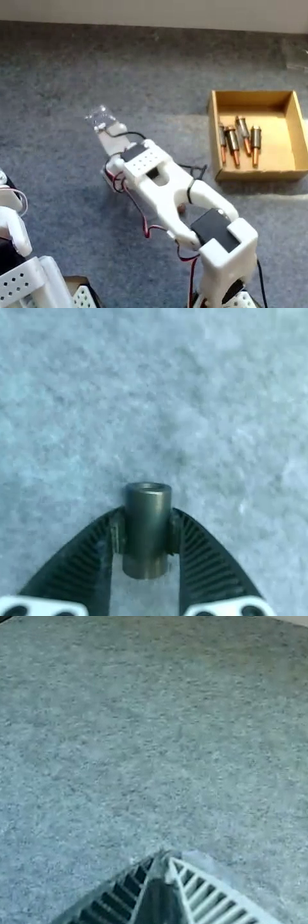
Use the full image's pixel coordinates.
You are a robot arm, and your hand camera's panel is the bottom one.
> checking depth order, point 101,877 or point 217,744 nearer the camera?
point 101,877
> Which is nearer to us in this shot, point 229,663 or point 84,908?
point 84,908
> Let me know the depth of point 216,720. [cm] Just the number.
37.1
